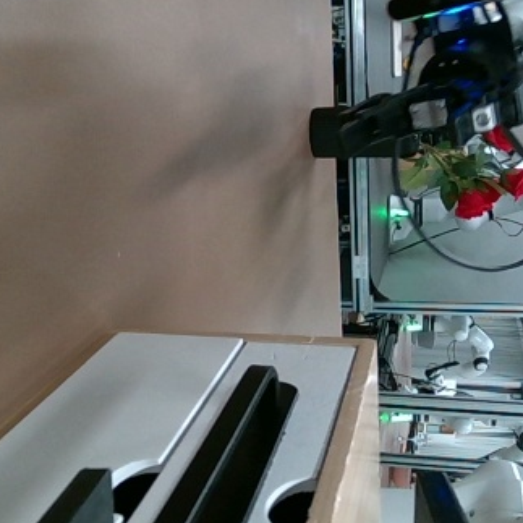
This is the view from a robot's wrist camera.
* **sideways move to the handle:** left 0.030 metres
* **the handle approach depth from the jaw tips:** 0.098 metres
